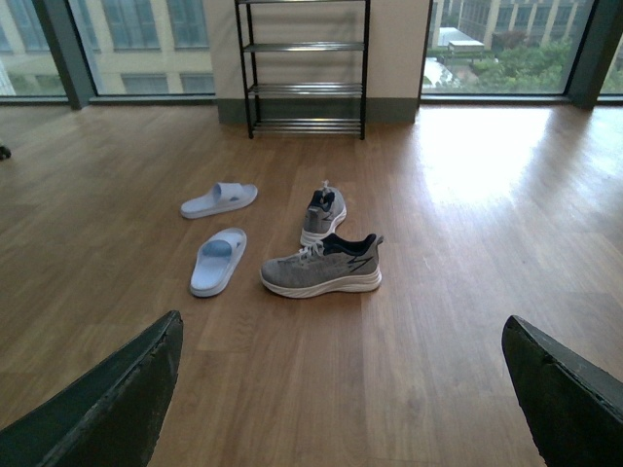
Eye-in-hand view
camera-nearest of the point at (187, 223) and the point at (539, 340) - The point at (539, 340).
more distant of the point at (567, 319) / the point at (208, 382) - The point at (567, 319).
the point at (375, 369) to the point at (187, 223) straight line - 0.672 metres.
